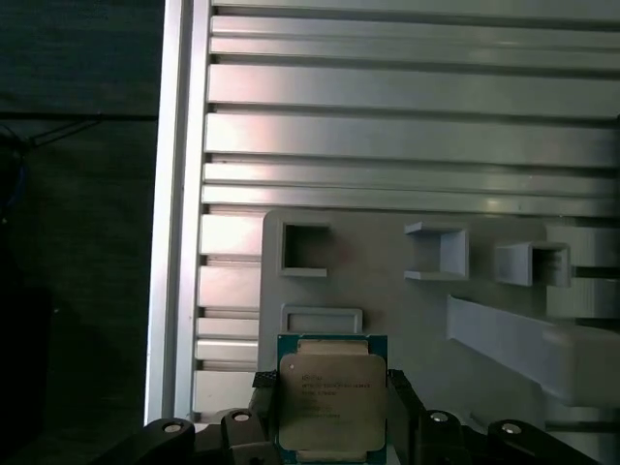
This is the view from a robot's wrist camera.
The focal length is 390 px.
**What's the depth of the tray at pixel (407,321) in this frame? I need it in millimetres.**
It's about 288 mm away.

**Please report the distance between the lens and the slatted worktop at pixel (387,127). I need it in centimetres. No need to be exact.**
30 cm or so.

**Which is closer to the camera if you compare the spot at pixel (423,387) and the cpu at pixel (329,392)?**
Should be the cpu at pixel (329,392).

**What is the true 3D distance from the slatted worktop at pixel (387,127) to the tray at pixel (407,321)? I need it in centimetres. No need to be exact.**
Somewhere around 15 cm.

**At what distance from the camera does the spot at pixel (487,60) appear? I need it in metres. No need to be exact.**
0.30 m or so.

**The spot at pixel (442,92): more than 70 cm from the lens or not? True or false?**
false

